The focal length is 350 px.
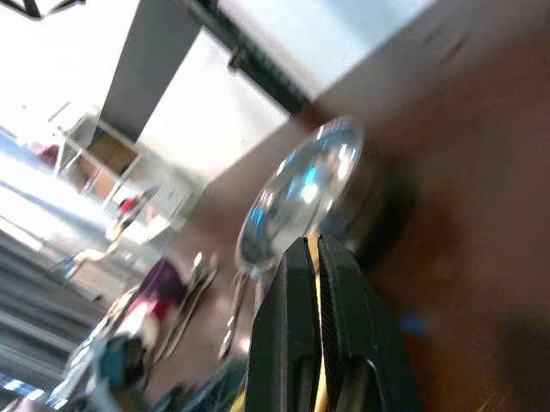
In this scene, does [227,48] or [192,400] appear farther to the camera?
[227,48]

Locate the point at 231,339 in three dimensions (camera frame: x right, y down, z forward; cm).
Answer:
(-5.4, 17.3, 42.2)

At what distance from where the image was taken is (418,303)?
24.5cm

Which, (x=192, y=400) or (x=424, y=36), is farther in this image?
(x=424, y=36)

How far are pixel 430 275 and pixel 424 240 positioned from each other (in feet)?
0.10

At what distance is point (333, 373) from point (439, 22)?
55.6 centimetres

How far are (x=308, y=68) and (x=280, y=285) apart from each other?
33.56 inches

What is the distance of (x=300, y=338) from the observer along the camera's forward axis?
6.7 centimetres

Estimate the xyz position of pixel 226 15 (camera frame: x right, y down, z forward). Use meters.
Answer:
(-0.116, -0.429, 0.810)

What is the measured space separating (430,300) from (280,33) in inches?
29.77

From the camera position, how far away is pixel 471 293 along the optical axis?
8.56 inches

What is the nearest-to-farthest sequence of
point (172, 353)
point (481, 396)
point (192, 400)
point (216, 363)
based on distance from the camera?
point (481, 396) < point (192, 400) < point (216, 363) < point (172, 353)

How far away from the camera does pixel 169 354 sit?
1.829 ft

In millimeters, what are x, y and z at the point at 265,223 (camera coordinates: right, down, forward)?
(-12, 28, 391)

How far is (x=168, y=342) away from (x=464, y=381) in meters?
0.52

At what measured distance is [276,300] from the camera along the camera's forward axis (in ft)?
0.26

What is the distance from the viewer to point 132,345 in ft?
0.96

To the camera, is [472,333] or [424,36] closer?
[472,333]

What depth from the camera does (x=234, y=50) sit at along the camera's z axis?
2.651 ft

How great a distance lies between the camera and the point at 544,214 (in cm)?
21.0

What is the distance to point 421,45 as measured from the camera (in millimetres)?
491

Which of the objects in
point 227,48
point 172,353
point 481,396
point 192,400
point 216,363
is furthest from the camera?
point 227,48

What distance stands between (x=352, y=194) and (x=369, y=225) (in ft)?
0.12
